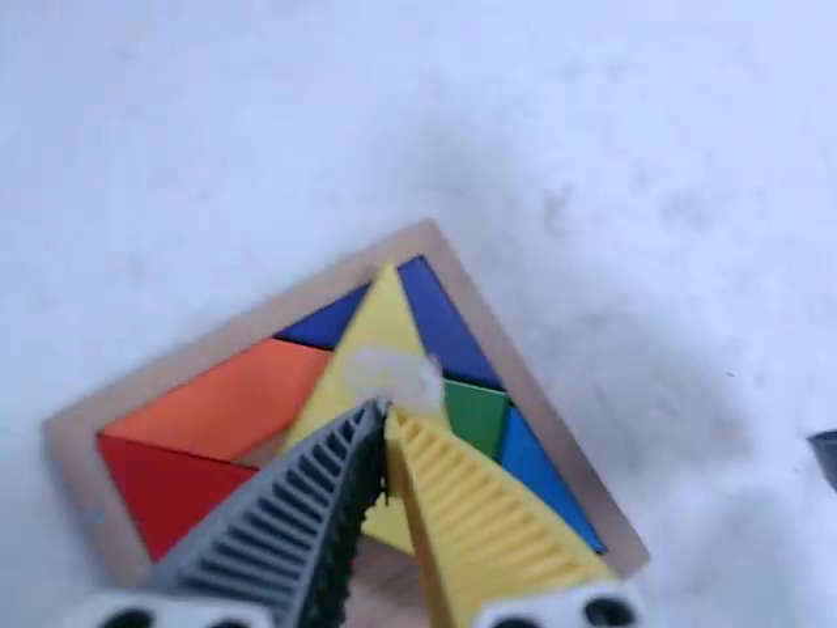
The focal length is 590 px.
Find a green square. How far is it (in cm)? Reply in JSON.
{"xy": [475, 408], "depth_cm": 16.7}
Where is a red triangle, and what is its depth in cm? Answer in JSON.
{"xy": [170, 489], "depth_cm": 15.4}
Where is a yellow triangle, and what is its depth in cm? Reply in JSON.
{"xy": [382, 323], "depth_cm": 17.0}
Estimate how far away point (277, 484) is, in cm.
9.8
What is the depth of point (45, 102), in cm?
18.8
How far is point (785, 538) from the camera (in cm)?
17.9
